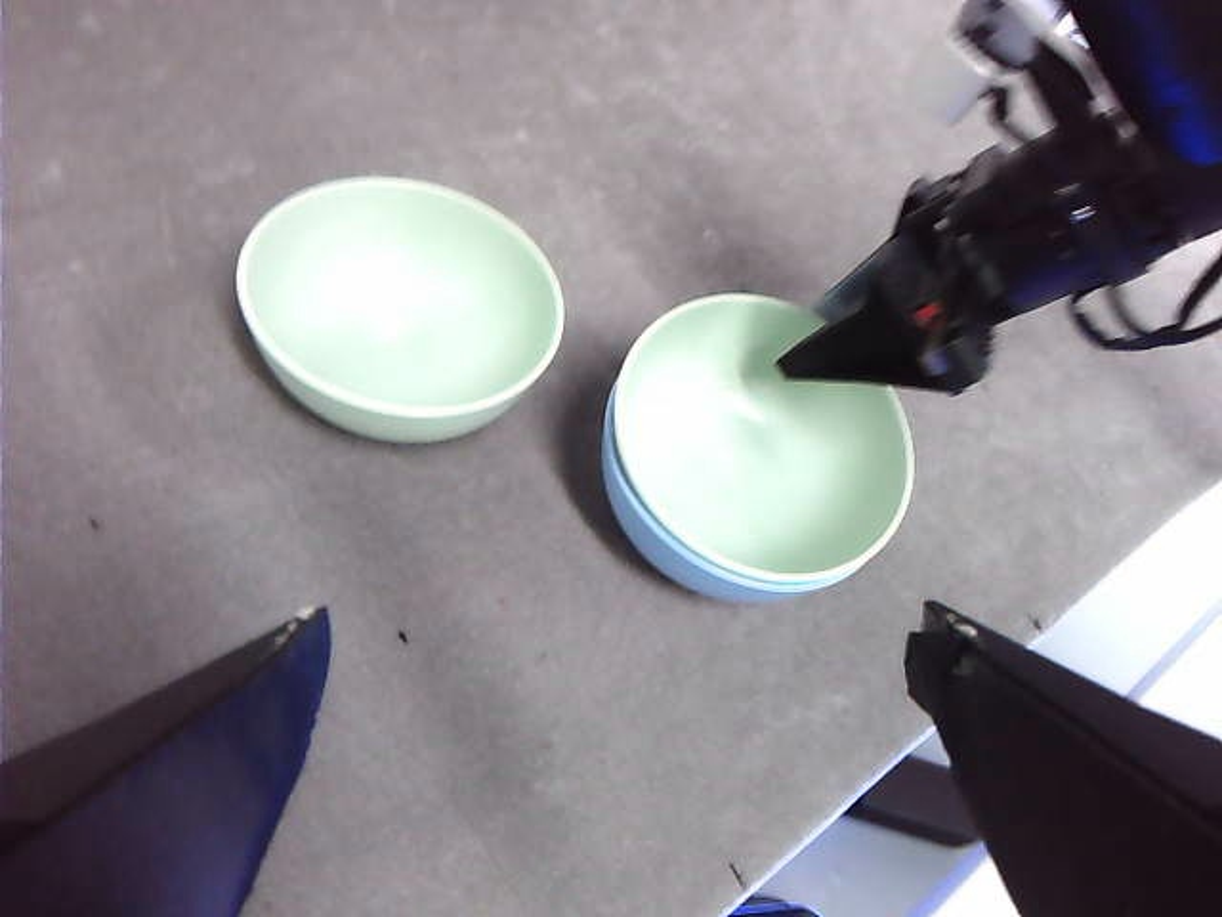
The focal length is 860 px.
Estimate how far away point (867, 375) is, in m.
0.388
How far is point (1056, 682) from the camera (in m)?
0.103
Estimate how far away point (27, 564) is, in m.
0.321
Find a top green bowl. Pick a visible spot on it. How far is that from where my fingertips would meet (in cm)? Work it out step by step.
Where the fingertips would meet: pixel (624, 635), depth ≈ 13.3 cm
Top green bowl: pixel (778, 476), depth ≈ 43.1 cm
Forward = object depth - fingertip depth = 43.1 - 13.3 = 29.8 cm
Right of the fingertips ≈ 7.6 cm
Down from the fingertips ≈ -1.9 cm
Distance = sqrt(forward^2 + right^2 + down^2) = sqrt(29.8^2 + 7.6^2 + (-1.9)^2) = 30.8 cm
